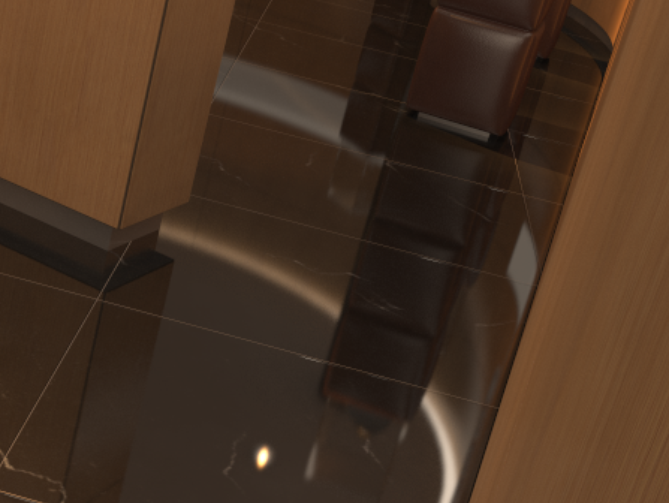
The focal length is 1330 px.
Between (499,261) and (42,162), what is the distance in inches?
66.1

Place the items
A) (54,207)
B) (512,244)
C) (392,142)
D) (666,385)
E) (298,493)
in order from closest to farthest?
(666,385), (298,493), (54,207), (512,244), (392,142)

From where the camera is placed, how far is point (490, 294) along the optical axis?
4.39 meters

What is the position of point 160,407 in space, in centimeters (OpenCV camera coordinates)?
(-41, 37, 314)

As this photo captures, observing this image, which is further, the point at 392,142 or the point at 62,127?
the point at 392,142

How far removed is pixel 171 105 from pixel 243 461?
1.22 meters

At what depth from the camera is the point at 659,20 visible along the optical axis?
1.30 m

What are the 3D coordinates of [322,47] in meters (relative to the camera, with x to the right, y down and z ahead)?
(-0.07, -1.09, 7.10)

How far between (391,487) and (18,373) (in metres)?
0.91

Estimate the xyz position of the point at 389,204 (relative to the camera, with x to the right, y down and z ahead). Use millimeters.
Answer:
(201, -175, 4973)

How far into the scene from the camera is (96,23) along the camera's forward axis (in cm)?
367

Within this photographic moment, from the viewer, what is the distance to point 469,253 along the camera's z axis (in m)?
4.70

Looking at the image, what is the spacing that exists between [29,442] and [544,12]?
3.77 meters

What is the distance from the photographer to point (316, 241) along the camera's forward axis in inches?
174

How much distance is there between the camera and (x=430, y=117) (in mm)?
6247

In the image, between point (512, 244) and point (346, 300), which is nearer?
point (346, 300)

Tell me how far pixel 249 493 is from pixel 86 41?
4.82ft

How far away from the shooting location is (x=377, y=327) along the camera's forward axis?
154 inches

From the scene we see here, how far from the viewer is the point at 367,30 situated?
7.78 metres

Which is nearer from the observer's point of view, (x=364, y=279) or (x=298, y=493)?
(x=298, y=493)

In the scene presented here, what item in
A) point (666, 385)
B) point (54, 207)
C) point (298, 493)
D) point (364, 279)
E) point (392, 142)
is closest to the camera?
point (666, 385)

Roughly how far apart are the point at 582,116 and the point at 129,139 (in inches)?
152

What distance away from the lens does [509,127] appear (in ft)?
21.2
